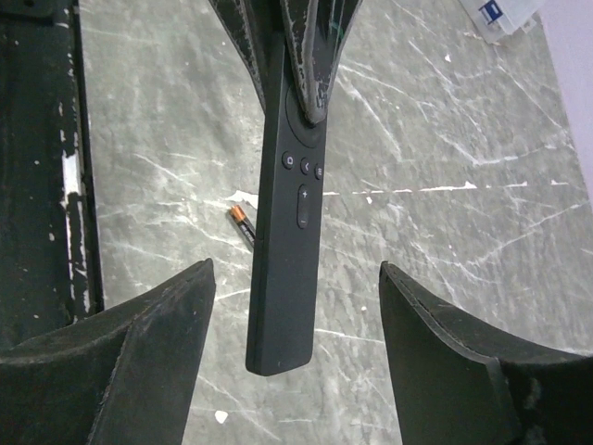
**How far across, left or right, is the remote control at 279,348 from the jaws?**
0.007 meters to the left

